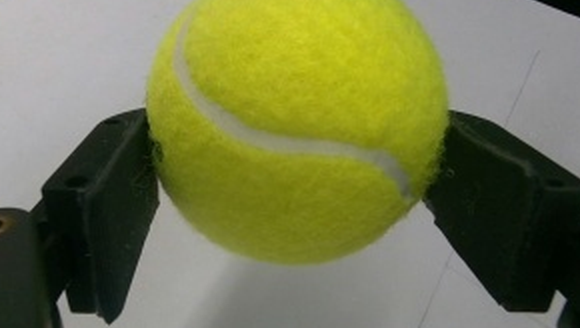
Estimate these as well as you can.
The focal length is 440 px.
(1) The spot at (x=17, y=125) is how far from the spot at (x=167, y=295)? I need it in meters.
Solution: Roughly 0.115 meters in a straight line.
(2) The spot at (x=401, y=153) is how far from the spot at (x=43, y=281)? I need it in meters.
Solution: Roughly 0.058 meters in a straight line.
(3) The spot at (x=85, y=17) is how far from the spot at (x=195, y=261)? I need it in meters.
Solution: Roughly 0.172 meters in a straight line.
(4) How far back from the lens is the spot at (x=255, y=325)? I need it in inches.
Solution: That's 6.6 inches.
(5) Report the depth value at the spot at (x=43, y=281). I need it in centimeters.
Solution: It's roughly 5.9 centimeters from the lens.
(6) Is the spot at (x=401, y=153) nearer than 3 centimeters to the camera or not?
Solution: No
